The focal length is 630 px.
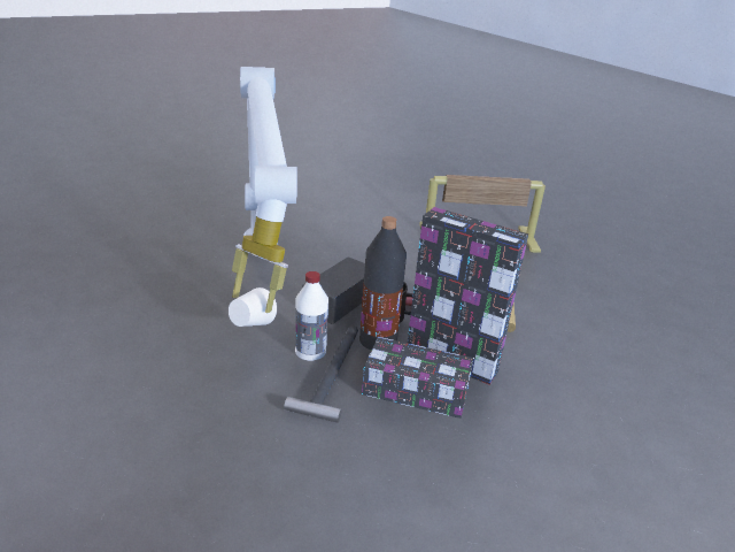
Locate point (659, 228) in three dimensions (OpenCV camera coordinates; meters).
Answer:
(0.987, -0.161, 2.123)

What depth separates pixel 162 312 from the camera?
1.508m

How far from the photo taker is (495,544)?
101.4cm

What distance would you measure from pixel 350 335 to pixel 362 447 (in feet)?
1.059

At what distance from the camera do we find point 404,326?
1.526 m

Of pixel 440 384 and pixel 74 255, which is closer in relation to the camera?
pixel 440 384

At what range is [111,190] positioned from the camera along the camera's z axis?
2091 millimetres

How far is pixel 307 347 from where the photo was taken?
1370 mm

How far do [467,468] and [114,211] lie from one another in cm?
138.2

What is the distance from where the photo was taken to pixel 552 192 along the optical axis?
7.664 feet

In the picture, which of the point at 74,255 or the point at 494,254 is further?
the point at 74,255

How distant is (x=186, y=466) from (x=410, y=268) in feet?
2.860

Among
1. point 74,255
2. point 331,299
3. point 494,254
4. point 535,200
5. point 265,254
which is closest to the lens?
point 494,254

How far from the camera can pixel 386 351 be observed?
131.4 centimetres

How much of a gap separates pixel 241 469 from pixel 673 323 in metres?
1.149

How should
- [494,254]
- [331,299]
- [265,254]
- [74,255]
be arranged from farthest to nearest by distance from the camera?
[74,255]
[331,299]
[265,254]
[494,254]

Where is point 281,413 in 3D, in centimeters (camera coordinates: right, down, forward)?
(-16.9, 27.0, 123.9)

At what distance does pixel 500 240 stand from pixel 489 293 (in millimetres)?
119

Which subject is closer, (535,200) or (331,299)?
(331,299)

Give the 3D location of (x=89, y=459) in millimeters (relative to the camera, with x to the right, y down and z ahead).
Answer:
(-491, 323, 1108)

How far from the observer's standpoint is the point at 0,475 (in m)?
1.065

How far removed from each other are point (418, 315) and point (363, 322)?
130mm

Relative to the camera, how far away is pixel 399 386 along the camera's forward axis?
1.264m
